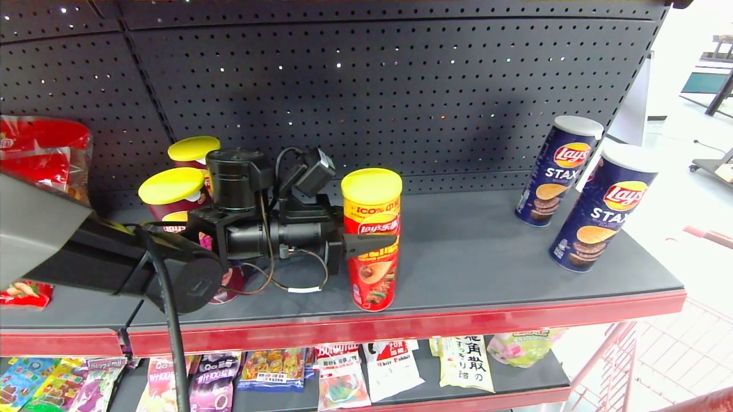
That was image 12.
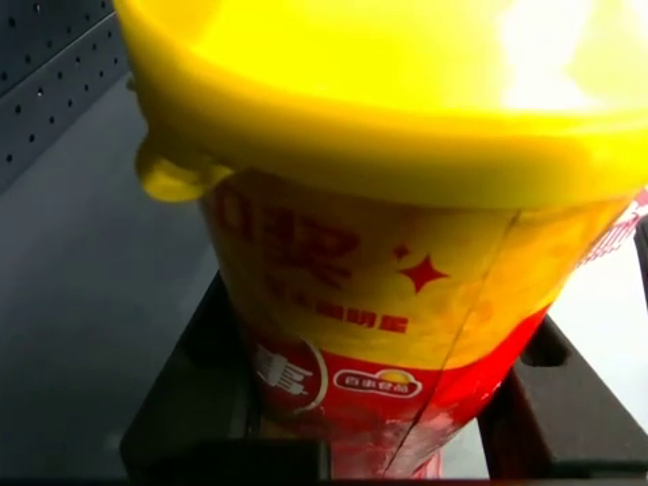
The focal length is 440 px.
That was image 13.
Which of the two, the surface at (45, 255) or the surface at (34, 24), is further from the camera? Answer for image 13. surface at (34, 24)
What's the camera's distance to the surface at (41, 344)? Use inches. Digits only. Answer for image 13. 9.1
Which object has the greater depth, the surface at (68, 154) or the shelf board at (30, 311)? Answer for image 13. surface at (68, 154)
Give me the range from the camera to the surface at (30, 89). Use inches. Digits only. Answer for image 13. 12.6
